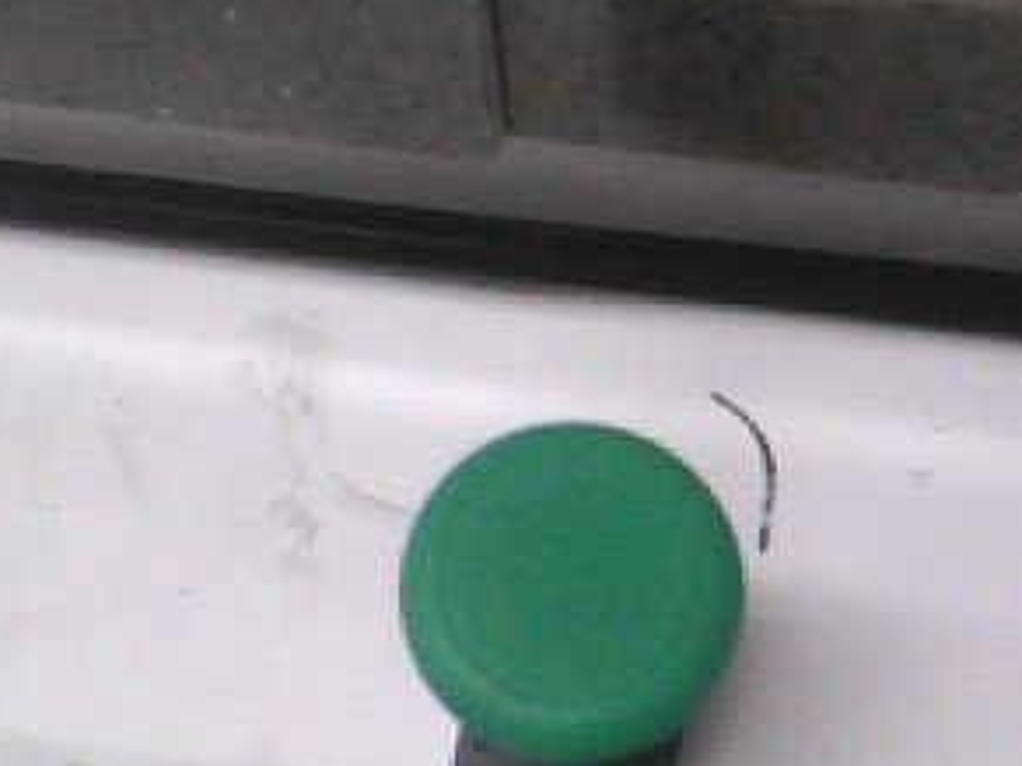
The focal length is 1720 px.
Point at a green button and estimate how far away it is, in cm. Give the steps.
Pixel: (572, 596)
Edges: (400, 592), (743, 592)
Size in pixels = 743 − 400 = 343 px
Actual size ≈ 3.8 cm
Distance from the camera = focal length × actual size ÷ size in pixels = 1720 × 3.8 ÷ 343 = 19.1 cm
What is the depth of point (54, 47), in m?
0.222
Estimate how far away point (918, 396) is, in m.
0.274
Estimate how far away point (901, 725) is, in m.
0.252
